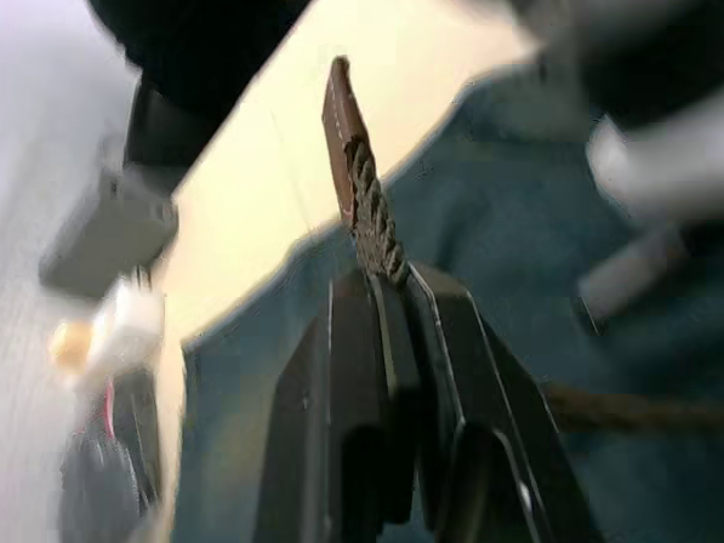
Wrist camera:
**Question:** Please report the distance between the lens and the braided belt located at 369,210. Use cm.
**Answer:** roughly 9.4cm

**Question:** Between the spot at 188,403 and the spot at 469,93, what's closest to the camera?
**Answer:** the spot at 469,93

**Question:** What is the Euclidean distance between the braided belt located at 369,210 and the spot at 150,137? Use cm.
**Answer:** roughly 88.6cm

